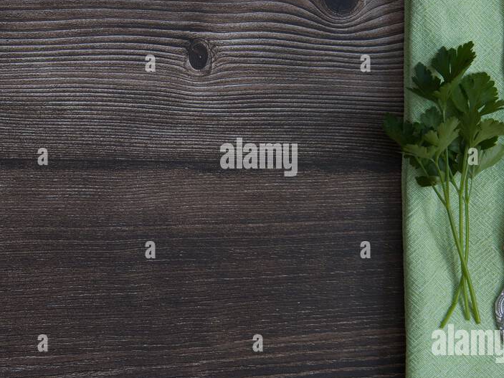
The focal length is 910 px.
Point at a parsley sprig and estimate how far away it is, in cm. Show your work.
Position in the image: (454, 145)
Endpoints: (448, 49), (467, 318)
Size in the image = √((467 - 448)² + (318 - 49)²) = 270 px
True size ≈ 13.7 cm
Distance from the camera = focal length · true size / size in the image = 910 · 13.7 / 270 = 46.2 cm
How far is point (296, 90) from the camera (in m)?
0.49
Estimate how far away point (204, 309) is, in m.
0.48
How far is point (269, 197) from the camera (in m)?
0.48
